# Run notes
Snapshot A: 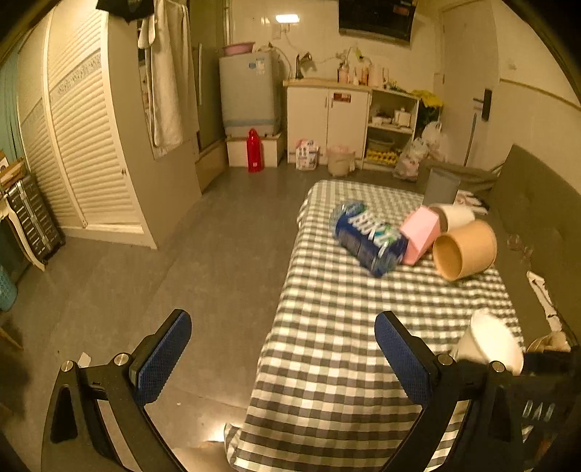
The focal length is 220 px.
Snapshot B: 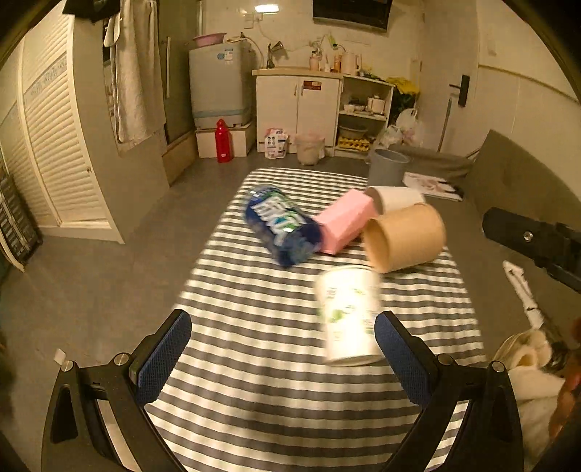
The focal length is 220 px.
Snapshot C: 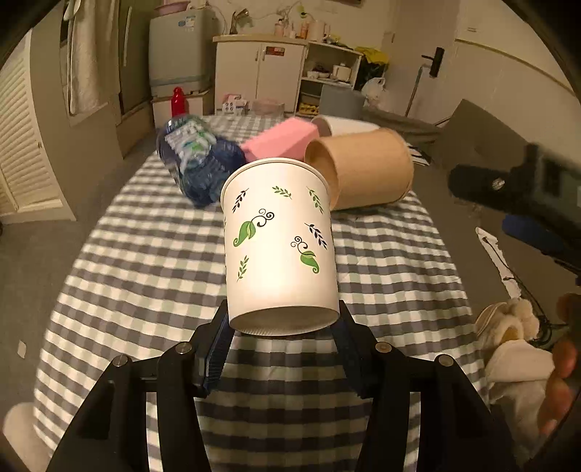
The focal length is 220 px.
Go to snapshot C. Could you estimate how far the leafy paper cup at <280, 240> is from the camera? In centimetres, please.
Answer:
9.5
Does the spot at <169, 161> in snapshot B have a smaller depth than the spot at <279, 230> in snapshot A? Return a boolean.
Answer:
False
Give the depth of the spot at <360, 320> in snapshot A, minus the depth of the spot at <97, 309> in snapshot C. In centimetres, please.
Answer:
11.6
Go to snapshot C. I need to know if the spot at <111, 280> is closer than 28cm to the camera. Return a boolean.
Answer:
True
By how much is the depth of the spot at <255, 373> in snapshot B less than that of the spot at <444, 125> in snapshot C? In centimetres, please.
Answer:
72.8
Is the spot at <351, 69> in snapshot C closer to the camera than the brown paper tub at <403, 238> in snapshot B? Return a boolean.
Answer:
False
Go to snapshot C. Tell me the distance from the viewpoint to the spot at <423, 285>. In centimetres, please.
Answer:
17.4
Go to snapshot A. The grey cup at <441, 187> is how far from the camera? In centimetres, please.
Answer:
34.3
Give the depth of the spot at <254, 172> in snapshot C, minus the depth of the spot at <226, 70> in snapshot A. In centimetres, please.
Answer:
-125.9
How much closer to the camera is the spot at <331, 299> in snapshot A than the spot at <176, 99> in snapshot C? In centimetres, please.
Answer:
102.8
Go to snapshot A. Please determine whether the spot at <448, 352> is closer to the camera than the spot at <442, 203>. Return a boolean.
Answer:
True
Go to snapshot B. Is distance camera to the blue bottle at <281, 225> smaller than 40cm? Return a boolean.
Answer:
True
